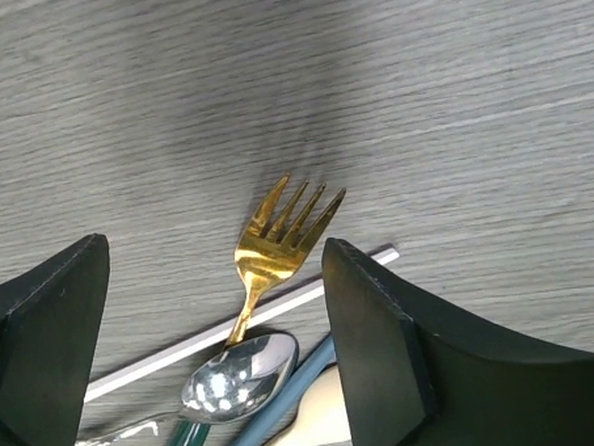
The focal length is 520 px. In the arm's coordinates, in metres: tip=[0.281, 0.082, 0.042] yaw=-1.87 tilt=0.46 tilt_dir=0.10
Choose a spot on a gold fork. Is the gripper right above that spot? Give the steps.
Gold fork: pixel (270, 253)
Spot straight below the gripper: (230, 203)
Gap right in the picture ≈ 0.015 m
Gap up in the picture ≈ -0.013 m
Picture right, in the arm's axes = (cos(yaw), sin(yaw)) = (cos(-1.87), sin(-1.87)) = (-0.295, -0.956)
Picture up, in the arm's axes = (-sin(yaw), cos(yaw)) = (0.956, -0.295)
Move = gap right × picture right + gap up × picture up = 0.015 × (-0.295, -0.956) + (-0.013) × (0.956, -0.295) = (-0.017, -0.011) m
Goal = tip + move = (0.281, 0.082) + (-0.017, -0.011) = (0.264, 0.071) m
Distance to move = √((-0.017)² + (-0.011)²) = 0.02025 m
Lined up (within 0.02 m)? 0.02025 ≥ 0.02, so no
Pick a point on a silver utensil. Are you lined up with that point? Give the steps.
Silver utensil: pixel (244, 377)
Spot straight below the gripper: (230, 203)
Gap right in the picture ≈ 0.008 m
Gap up in the picture ≈ -0.072 m
Picture right, in the arm's axes = (cos(yaw), sin(yaw)) = (cos(-1.87), sin(-1.87)) = (-0.295, -0.956)
Picture up, in the arm's axes = (-sin(yaw), cos(yaw)) = (0.956, -0.295)
Move = gap right × picture right + gap up × picture up = 0.008 × (-0.295, -0.956) + (-0.072) × (0.956, -0.295) = (-0.071, 0.014) m
Goal = tip + move = (0.281, 0.082) + (-0.071, 0.014) = (0.210, 0.096) m
Distance to move = √((-0.071)² + 0.014²) = 0.072 m
Lined up (within 0.02 m)? 0.072 ≥ 0.02, so no
